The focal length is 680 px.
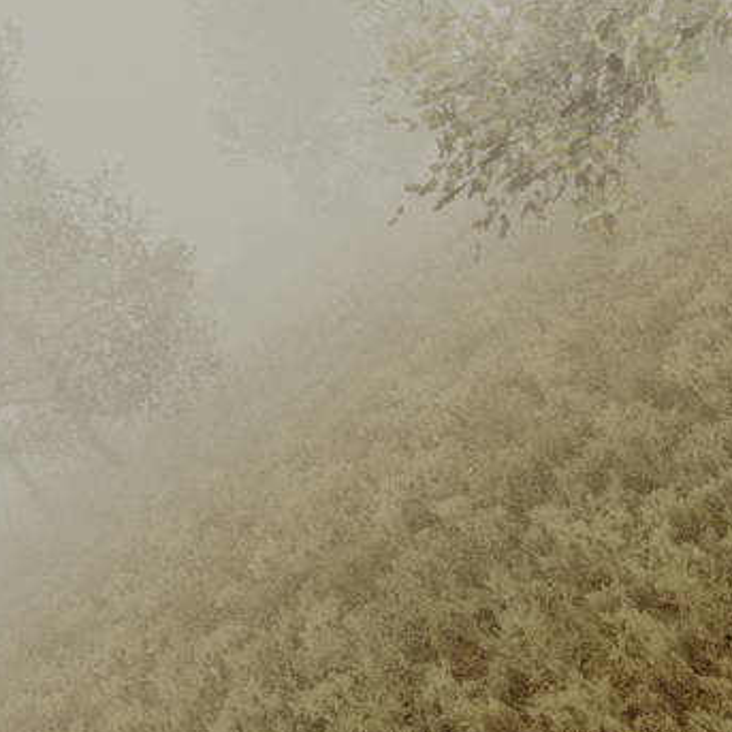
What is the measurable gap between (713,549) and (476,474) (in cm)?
223

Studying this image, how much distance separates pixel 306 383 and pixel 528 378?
6.28 m

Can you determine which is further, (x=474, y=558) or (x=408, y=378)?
(x=408, y=378)

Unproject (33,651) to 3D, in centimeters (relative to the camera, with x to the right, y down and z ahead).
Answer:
(-509, 438, 990)

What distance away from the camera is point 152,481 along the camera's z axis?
46.1 ft

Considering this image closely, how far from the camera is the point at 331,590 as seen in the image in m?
6.49

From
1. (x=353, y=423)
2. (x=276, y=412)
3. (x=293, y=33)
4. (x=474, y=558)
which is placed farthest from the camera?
(x=293, y=33)

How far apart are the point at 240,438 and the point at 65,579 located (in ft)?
15.6

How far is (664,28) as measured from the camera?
17.7ft

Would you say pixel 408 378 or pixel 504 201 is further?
pixel 408 378

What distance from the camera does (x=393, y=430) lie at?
8.93m

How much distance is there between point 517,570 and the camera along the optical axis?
5.41 m

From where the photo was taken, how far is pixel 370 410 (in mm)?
9920

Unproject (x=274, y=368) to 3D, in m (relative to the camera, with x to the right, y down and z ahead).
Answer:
(-2.14, 0.09, 15.45)

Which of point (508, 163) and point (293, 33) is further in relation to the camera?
point (293, 33)

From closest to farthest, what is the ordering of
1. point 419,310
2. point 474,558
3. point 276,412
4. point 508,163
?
point 474,558
point 508,163
point 419,310
point 276,412

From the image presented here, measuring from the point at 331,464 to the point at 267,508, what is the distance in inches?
57.4

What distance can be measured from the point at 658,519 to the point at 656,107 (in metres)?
5.66

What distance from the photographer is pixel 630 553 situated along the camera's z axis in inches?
190

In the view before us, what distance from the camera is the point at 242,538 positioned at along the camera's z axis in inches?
356

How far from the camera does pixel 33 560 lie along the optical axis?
50.2 ft

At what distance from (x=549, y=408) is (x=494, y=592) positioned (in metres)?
2.50
